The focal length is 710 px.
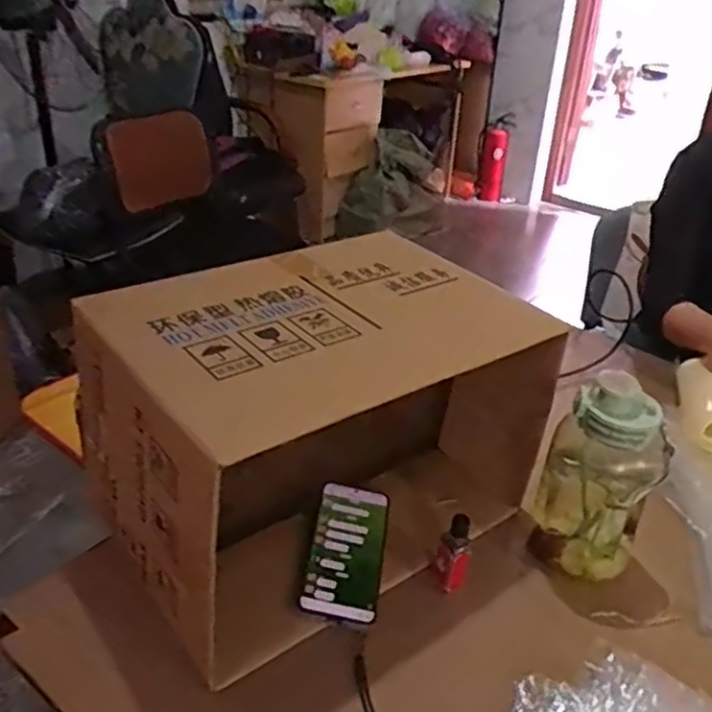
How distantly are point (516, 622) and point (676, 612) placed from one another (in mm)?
157

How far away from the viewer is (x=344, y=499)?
75.3 centimetres

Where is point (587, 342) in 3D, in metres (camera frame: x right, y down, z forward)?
(0.397, -0.024, 1.207)

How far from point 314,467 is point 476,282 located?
10.25 inches

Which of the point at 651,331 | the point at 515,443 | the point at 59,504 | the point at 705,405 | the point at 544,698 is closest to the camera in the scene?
the point at 544,698

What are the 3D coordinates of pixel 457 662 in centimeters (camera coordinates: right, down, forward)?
(9.4, 28.6, 65.7)

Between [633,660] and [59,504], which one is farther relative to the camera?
[59,504]

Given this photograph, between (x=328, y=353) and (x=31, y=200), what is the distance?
1876 millimetres

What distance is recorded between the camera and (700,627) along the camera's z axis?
0.681 m

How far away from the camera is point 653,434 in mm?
665

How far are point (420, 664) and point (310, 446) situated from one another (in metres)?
0.227

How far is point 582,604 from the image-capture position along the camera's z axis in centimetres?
70.0

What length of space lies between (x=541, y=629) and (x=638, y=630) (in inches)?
3.67

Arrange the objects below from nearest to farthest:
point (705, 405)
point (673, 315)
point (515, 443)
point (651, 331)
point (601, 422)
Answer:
1. point (601, 422)
2. point (515, 443)
3. point (705, 405)
4. point (673, 315)
5. point (651, 331)

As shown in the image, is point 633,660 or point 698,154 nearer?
point 633,660

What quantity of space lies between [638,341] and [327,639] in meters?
0.941

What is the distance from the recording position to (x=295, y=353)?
1.985 ft

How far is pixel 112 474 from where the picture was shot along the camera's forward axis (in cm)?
68.8

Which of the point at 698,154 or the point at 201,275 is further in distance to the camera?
the point at 698,154

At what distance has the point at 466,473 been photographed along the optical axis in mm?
800

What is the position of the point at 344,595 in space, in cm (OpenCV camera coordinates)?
(-1.1, 22.6, 66.6)

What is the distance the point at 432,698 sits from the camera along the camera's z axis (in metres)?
0.631

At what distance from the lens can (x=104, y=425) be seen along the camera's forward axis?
0.686 m
